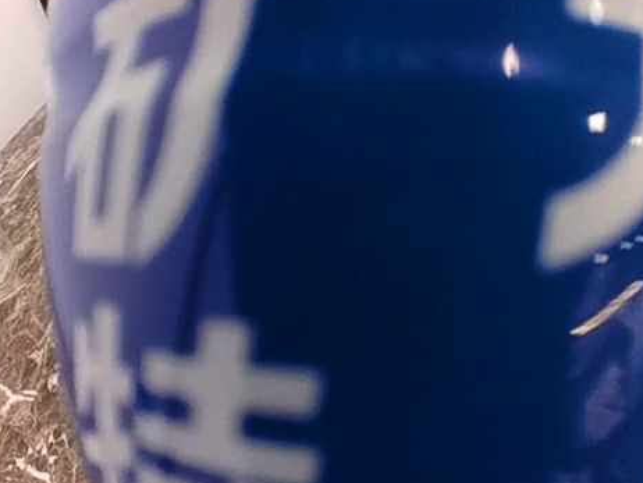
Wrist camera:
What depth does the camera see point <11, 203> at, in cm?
50.5

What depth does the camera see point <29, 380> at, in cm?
30.8

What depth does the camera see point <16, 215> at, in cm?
48.4

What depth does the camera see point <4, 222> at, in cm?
47.9

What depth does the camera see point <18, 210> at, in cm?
48.8

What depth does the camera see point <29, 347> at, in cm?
33.3

